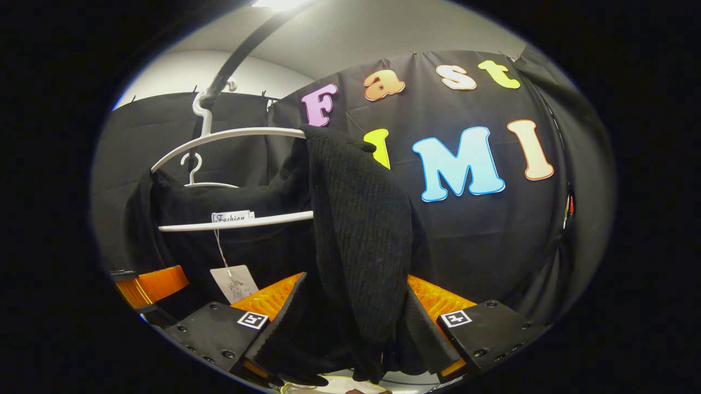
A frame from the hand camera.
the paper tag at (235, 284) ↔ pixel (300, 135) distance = 194 mm.
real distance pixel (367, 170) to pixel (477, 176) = 629 mm.
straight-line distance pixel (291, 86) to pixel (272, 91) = 582 mm.
